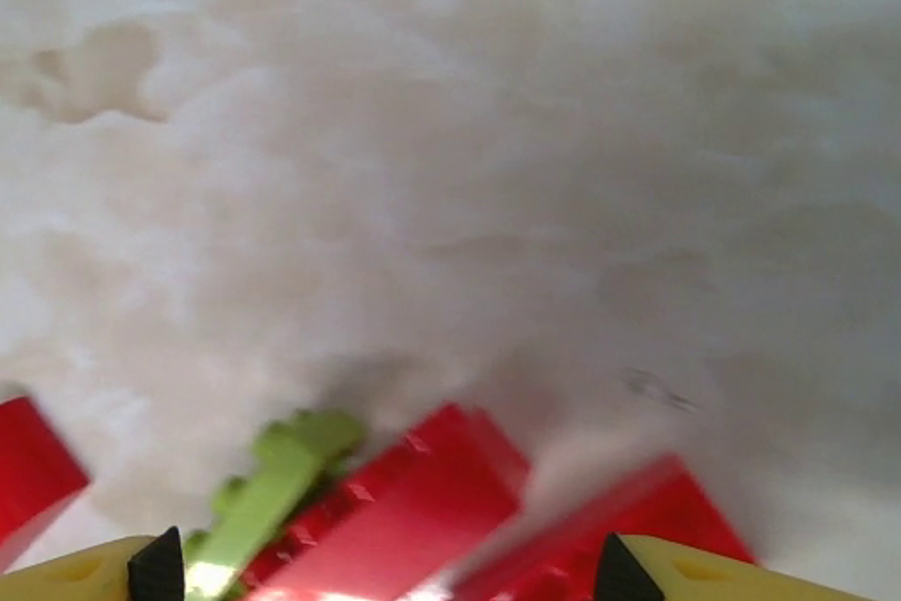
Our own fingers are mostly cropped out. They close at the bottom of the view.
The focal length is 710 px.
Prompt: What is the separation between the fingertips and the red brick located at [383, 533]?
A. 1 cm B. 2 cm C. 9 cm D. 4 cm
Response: D.

